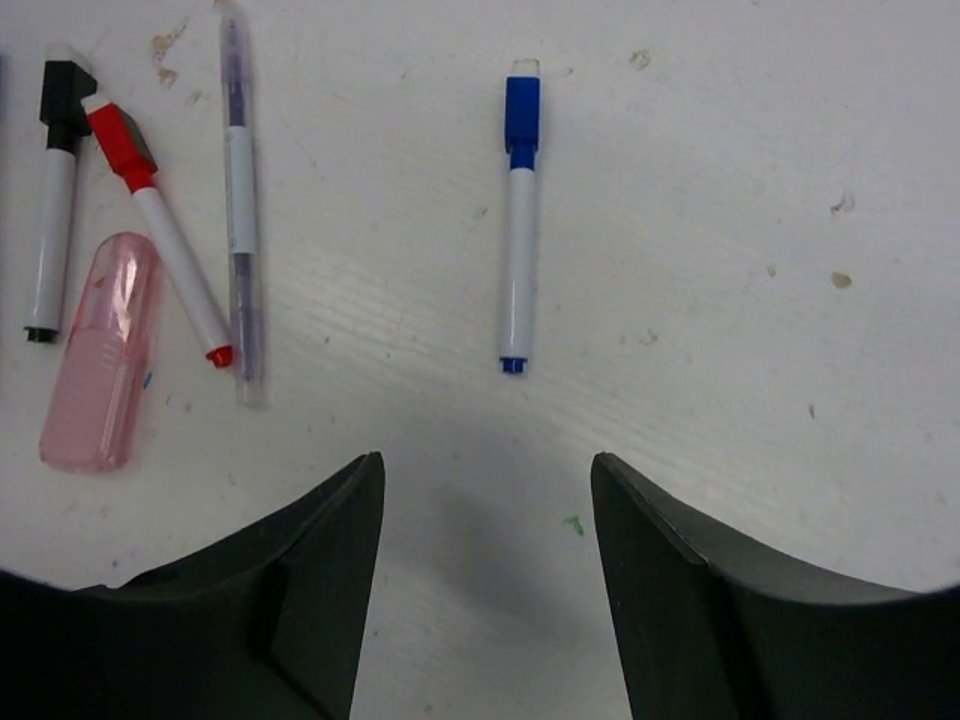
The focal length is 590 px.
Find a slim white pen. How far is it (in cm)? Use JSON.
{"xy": [234, 41], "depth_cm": 22.0}
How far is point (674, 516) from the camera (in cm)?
9.8
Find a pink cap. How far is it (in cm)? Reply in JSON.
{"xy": [87, 431], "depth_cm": 19.7}
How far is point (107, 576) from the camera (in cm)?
20.3
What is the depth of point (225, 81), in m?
0.22
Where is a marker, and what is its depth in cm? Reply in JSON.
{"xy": [114, 128], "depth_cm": 20.9}
